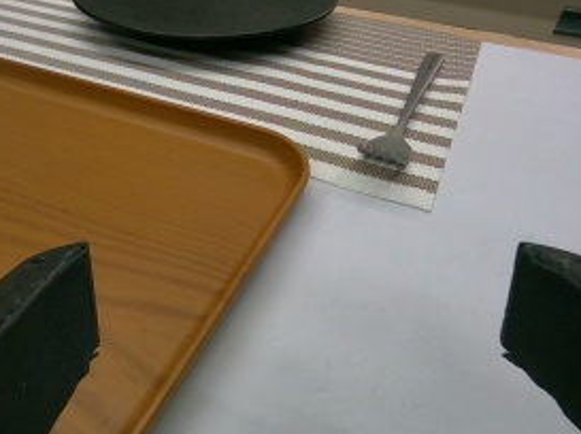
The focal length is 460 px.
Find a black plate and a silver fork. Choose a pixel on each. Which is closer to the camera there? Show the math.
Black plate: pixel (192, 7), depth ≈ 38.0 cm
Silver fork: pixel (388, 147), depth ≈ 24.4 cm
Depths: 24.4 < 38.0
Closer to the camera: silver fork
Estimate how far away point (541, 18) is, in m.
1.21
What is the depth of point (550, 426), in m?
0.14
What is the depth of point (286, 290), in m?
0.17
